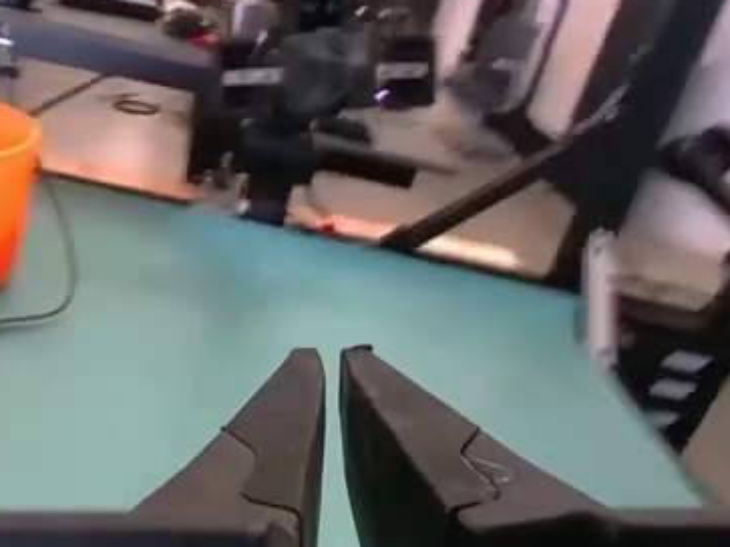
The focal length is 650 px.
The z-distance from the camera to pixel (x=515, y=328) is 28.3 in.
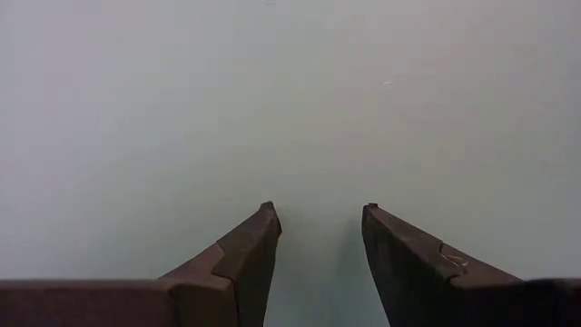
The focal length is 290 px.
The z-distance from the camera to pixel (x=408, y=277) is 2.8 in.
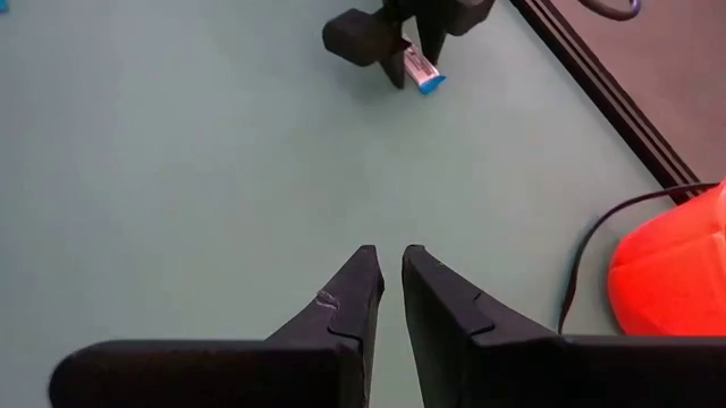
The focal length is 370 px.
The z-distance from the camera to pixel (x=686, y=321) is 10.6 in.
